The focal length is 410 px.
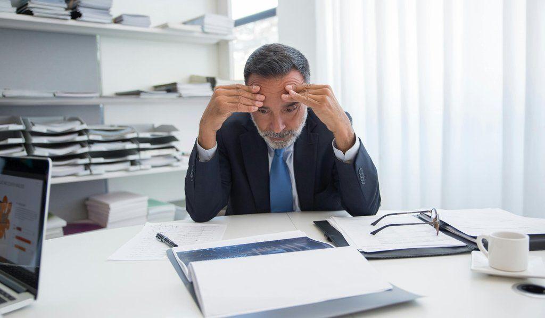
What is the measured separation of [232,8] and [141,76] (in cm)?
87

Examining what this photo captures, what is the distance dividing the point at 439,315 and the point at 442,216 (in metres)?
0.62

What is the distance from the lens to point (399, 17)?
2.20 meters

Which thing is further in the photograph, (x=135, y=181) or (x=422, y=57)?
(x=135, y=181)

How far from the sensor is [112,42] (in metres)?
2.66

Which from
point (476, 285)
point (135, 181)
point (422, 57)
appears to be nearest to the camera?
point (476, 285)

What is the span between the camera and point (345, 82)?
257 centimetres

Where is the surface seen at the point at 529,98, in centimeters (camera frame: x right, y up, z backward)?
(108, 25, -173)

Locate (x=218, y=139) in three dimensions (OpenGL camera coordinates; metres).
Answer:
(-0.22, 0.08, -1.71)

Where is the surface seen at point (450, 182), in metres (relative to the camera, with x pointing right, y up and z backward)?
(0.89, -0.12, -2.05)

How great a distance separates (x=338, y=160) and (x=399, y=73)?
40.6 inches

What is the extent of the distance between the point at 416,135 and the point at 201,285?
1731 mm

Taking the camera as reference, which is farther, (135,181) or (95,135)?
(135,181)

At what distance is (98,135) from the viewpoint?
2.32 m

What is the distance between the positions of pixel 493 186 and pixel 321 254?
4.48ft

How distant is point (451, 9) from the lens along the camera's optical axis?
1964mm

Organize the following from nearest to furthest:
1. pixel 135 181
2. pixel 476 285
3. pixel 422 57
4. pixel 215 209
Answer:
pixel 476 285 → pixel 215 209 → pixel 422 57 → pixel 135 181

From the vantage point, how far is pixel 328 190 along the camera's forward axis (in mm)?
1647

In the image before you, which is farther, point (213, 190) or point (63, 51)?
point (63, 51)

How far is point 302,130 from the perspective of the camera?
5.50ft

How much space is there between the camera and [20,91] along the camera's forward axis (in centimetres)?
212

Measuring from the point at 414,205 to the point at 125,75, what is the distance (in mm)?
1982

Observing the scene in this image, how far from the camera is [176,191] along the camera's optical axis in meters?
3.03
